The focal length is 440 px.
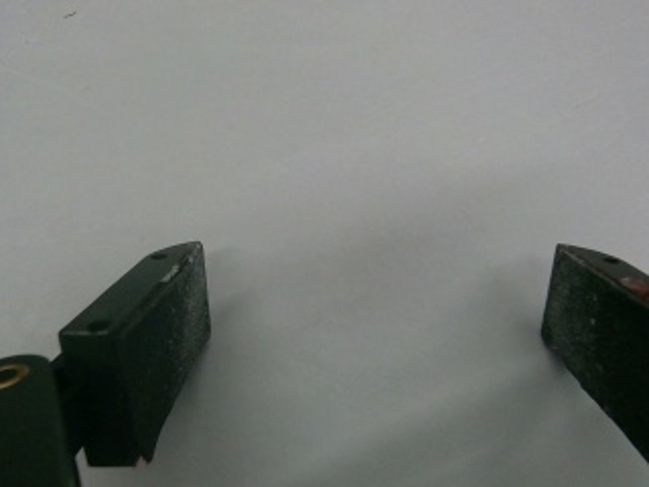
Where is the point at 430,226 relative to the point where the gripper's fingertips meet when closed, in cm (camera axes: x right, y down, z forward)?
(1.7, -1.2, 0.7)

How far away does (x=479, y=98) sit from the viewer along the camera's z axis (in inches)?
5.56

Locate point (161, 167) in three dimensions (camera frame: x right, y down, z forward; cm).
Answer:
(-4.9, -2.3, 13.2)

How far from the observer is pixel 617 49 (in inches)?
5.92

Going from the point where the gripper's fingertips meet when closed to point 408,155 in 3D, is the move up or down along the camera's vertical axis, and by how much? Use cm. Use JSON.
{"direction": "up", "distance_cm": 3.4}

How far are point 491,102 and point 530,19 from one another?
0.05m

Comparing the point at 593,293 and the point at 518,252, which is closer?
the point at 593,293

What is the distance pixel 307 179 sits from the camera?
0.13 metres

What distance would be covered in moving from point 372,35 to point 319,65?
24 mm

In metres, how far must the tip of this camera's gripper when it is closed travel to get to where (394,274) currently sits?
0.007

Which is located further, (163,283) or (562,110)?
(562,110)

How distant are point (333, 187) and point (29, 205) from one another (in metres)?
0.09

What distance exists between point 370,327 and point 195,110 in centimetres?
8.9

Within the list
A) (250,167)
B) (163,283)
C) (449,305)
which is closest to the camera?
(163,283)

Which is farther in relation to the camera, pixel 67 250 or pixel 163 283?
pixel 67 250

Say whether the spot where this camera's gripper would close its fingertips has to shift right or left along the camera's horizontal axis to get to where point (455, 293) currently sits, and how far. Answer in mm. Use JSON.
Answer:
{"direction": "right", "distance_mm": 22}

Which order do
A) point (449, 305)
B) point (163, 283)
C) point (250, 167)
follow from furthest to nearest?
point (250, 167)
point (449, 305)
point (163, 283)

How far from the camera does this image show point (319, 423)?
0.10 meters

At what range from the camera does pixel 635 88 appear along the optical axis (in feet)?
0.47

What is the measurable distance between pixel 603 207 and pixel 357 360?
0.08 metres

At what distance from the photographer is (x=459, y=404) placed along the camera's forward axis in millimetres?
100

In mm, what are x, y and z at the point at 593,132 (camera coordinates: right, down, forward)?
(83, -34, 134)

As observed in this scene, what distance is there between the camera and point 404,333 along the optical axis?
107 mm

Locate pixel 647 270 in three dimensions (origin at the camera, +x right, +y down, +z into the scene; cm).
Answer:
(8.5, 0.7, 11.3)

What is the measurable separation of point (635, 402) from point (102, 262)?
0.399 ft

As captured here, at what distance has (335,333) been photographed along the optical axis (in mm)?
108

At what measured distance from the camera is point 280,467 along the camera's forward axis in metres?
0.10
